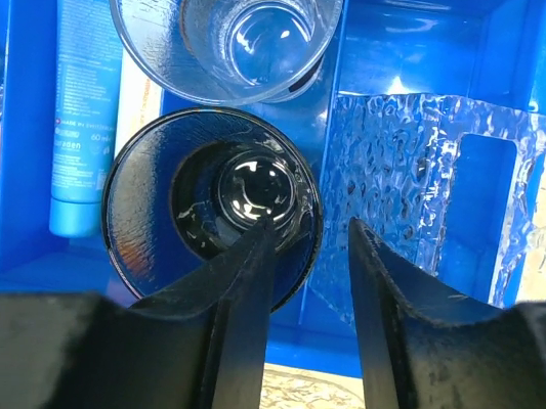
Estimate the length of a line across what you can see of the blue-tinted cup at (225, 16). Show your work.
Real size ≈ 7.8 cm
Edges: (114, 16), (339, 16)
Apparent size = 339 - 114 = 225 px
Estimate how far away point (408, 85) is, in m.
0.245
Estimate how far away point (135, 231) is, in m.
0.158
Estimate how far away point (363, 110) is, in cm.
17.7
